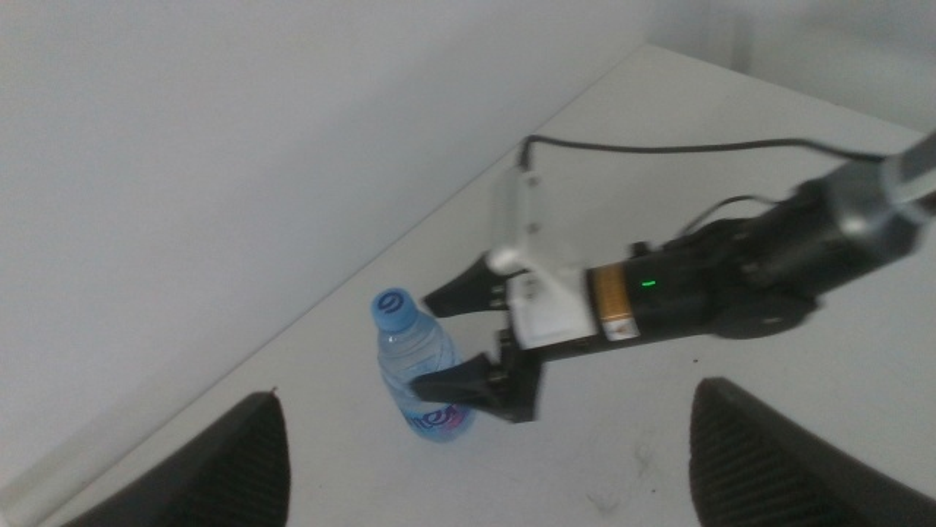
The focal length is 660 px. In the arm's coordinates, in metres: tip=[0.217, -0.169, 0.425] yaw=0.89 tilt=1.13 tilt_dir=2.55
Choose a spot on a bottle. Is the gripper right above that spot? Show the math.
Bottle: pixel (417, 365)
Going straight down, the gripper lands: below the picture
Error right in the picture ≈ -0.105 m
Error up in the picture ≈ 0.222 m
Picture right, in the arm's axes = (cos(yaw), sin(yaw)) = (cos(0.89), sin(0.89)) = (0.629, 0.777)
Picture up, in the arm's axes = (-sin(yaw), cos(yaw)) = (-0.777, 0.629)
Move = error right · picture right + error up · picture up = -0.105 · (0.629, 0.777) + 0.222 · (-0.777, 0.629) = (-0.239, 0.058) m
Goal = tip + move = (0.217, -0.169) + (-0.239, 0.058) = (-0.022, -0.111) m
Length of the move = √((-0.239)² + 0.058²) = 0.246 m
Lined up (within 0.02 m)? 0.246 ≥ 0.02, so no
